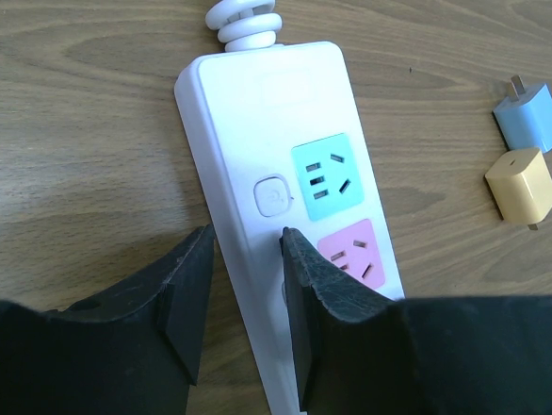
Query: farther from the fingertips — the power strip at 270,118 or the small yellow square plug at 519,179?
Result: small yellow square plug
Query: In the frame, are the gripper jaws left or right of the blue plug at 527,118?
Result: left
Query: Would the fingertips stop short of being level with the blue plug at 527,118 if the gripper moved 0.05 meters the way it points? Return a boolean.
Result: true
